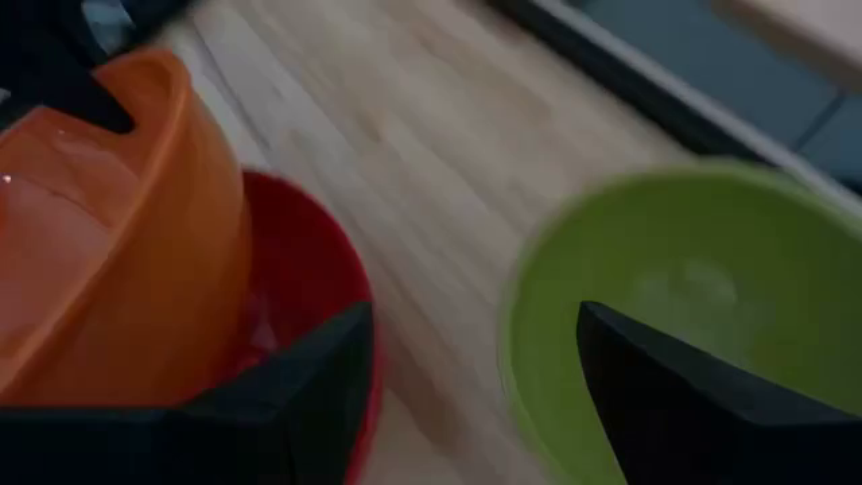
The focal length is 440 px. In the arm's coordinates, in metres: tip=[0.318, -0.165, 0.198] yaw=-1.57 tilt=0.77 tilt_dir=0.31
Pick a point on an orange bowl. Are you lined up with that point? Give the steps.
Orange bowl: pixel (78, 167)
Spot straight below the gripper: (535, 377)
Error right in the picture ≈ -0.233 m
Error up in the picture ≈ 0.106 m
Picture right, in the arm's axes = (cos(yaw), sin(yaw)) = (cos(-1.57), sin(-1.57)) = (0.001, -1.000)
Picture up, in the arm's axes = (-sin(yaw), cos(yaw)) = (1.000, 0.001)
Move = error right · picture right + error up · picture up = -0.233 · (0.001, -1.000) + 0.106 · (1.000, 0.001) = (0.106, 0.233) m
Target = tip + move = (0.318, -0.165) + (0.106, 0.233) = (0.424, 0.068) m
Distance to move = √(0.106² + 0.233²) = 0.256 m
Lined up (within 0.02 m)? 0.256 ≥ 0.02, so no
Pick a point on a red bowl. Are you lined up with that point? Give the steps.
Red bowl: pixel (310, 280)
Spot straight below the gripper: (535, 377)
Error right in the picture ≈ -0.138 m
Error up in the picture ≈ 0.060 m
Picture right, in the arm's axes = (cos(yaw), sin(yaw)) = (cos(-1.57), sin(-1.57)) = (0.001, -1.000)
Picture up, in the arm's axes = (-sin(yaw), cos(yaw)) = (1.000, 0.001)
Move = error right · picture right + error up · picture up = -0.138 · (0.001, -1.000) + 0.060 · (1.000, 0.001) = (0.060, 0.138) m
Target = tip + move = (0.318, -0.165) + (0.060, 0.138) = (0.378, -0.027) m
Distance to move = √(0.060² + 0.138²) = 0.150 m
Lined up (within 0.02 m)? 0.150 ≥ 0.02, so no
